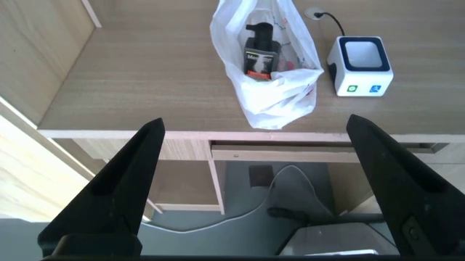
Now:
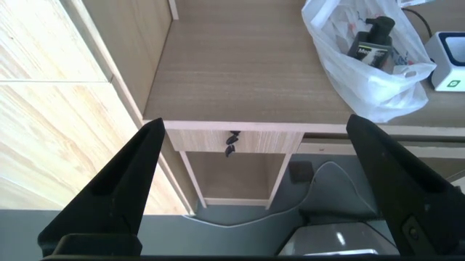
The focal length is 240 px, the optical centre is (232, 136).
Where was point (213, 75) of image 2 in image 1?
[119, 83]
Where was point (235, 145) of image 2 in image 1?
hidden
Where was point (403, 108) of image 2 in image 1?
[286, 115]
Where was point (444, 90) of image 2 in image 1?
[345, 95]
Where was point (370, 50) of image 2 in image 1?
[257, 56]
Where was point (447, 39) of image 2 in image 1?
[347, 44]
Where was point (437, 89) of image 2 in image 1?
[338, 94]
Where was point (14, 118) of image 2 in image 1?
out of view
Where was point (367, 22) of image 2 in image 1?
[247, 28]
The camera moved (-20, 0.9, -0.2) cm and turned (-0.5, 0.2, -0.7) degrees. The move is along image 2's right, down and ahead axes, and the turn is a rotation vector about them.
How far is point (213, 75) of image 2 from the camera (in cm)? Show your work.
Same point in image 1: (119, 83)
Lens distortion: small
Corrected for the turn = (119, 83) rotated by (0.5, -0.2, 0.7) degrees = (118, 79)
Disparity in x = 118 − 213 = -95 px
Pixels from centre = 118 − 232 = -114 px
Depth = (focal length × move right − pixels from centre × move ahead) / disparity = (240 × (-20) − (-114) × (-0.2)) / (-95) = (-4800 − 22.8) / (-95) = -4822.8 / (-95) = 50.8 cm
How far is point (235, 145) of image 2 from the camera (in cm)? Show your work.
Same point in image 1: hidden, so can't triangulate
Depth ≈ 52.9 cm
